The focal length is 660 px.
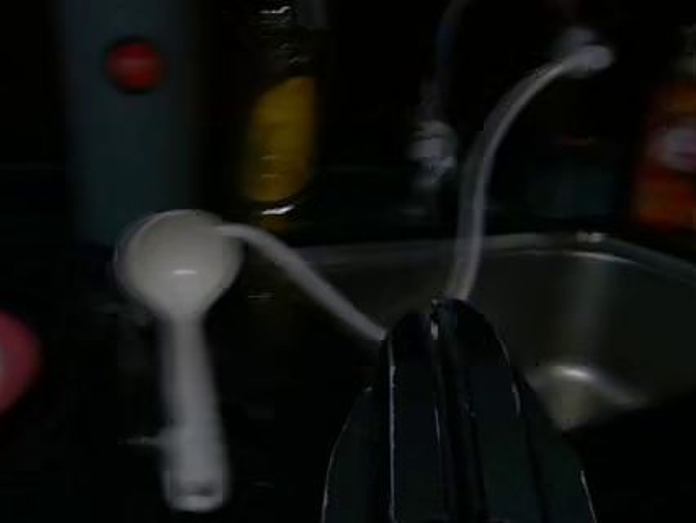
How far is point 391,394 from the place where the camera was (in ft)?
0.273

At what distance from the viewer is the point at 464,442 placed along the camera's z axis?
0.248 ft

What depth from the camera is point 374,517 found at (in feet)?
0.228

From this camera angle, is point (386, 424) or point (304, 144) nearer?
point (386, 424)

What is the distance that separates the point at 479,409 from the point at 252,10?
0.637 m

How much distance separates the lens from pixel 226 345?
0.407 metres

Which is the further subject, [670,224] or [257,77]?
[670,224]

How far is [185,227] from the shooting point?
1.535 ft

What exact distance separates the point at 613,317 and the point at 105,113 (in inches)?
25.15

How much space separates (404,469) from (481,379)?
0.061ft

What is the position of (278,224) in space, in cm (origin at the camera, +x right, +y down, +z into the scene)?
(-7.3, -4.0, 70.8)

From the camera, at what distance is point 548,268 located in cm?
84.7

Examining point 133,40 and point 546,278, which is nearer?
point 133,40

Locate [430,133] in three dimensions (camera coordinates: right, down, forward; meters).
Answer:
(0.098, -0.153, 0.776)

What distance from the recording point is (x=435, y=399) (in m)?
0.082

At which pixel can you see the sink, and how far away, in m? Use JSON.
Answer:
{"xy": [639, 308], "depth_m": 0.808}

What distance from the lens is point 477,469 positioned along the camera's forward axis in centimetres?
7.2

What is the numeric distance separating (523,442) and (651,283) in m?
0.805
